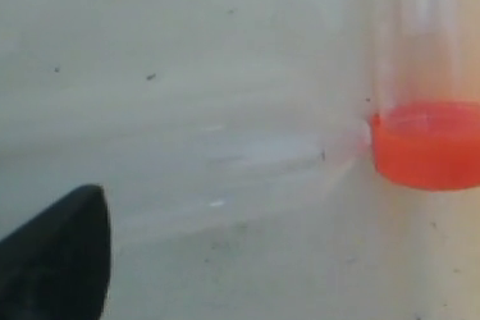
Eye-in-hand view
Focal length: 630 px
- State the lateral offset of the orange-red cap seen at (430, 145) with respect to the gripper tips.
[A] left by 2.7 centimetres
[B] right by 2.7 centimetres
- [B]
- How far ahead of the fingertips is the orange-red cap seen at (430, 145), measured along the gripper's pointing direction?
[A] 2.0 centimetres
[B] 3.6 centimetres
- [B]
